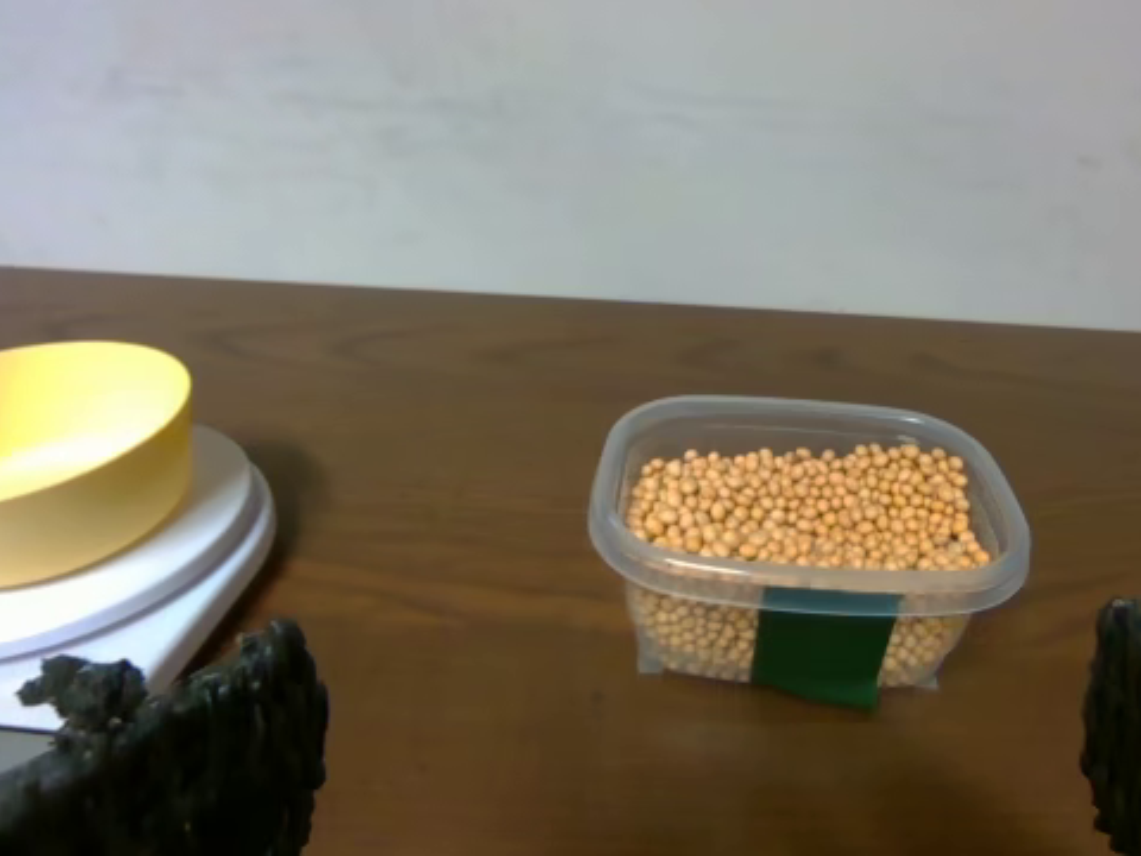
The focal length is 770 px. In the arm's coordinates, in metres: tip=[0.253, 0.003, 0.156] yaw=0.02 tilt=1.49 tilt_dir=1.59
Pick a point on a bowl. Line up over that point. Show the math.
Bowl: at (43, 452)
Spot straight below the gripper: below the image
Offset right in the image ≈ -0.275 m
Offset up in the image ≈ 0.212 m
Image right, in the arm's axes = (cos(yaw), sin(yaw)) = (cos(0.02), sin(0.02)) = (1.000, 0.020)
Image up, in the arm's axes = (-sin(yaw), cos(yaw)) = (-0.020, 1.000)
Move = offset right · image right + offset up · image up = -0.275 · (1.000, 0.020) + 0.212 · (-0.020, 1.000) = (-0.279, 0.206) m
Goal = tip + move = (0.253, 0.003) + (-0.279, 0.206) = (-0.026, 0.209) m
Length of the move = √((-0.279)² + 0.206²) = 0.347 m
Already lined up (within 0.02 m)? 0.347 ≥ 0.02, so no
